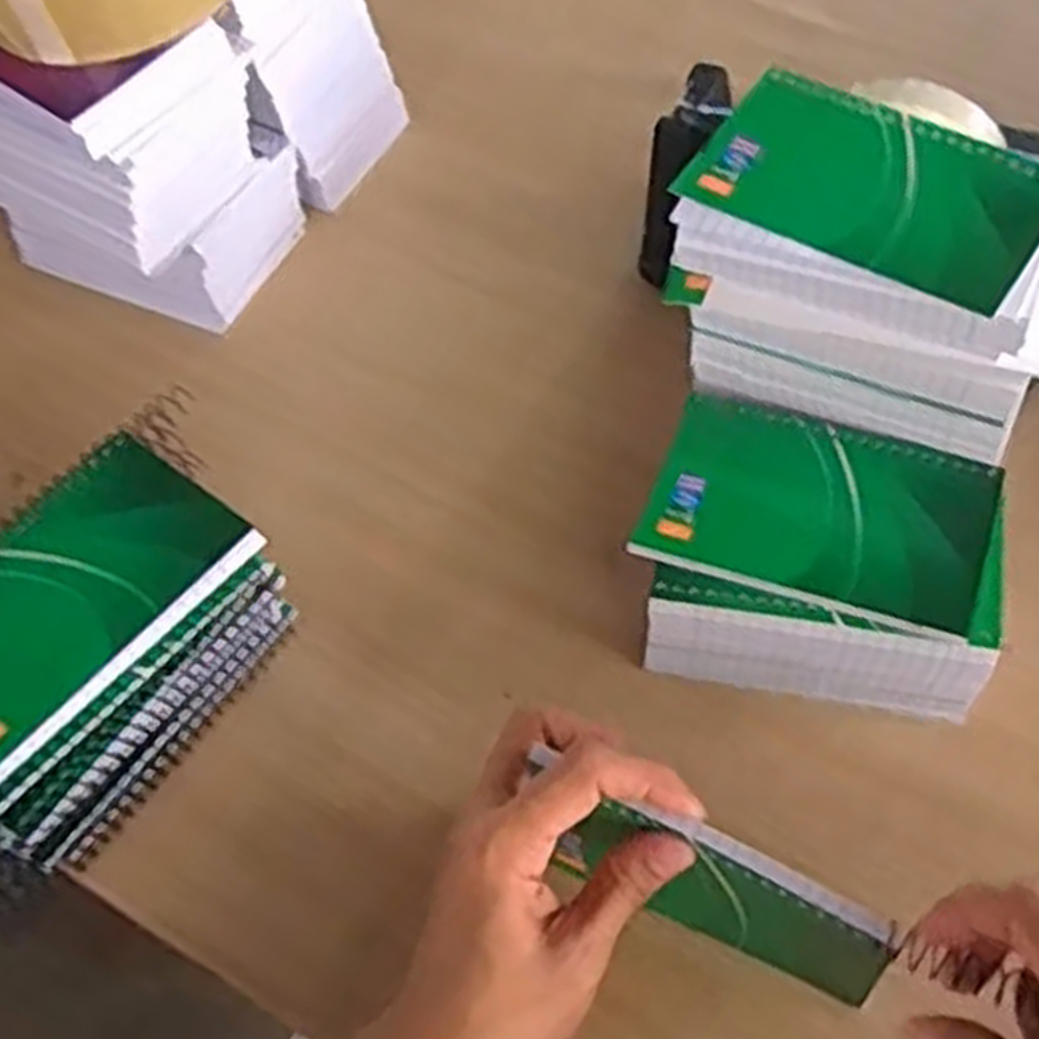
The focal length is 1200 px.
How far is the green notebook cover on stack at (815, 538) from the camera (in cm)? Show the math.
Edges: (658, 474), (1002, 564)
Actual size ≈ 13.7 cm
Size in the image = √((1002 - 658)² + (564 - 474)²) = 356 px
Distance = focal length · actual size / size in the image = 1200 · 13.7 / 356 = 46.2 cm
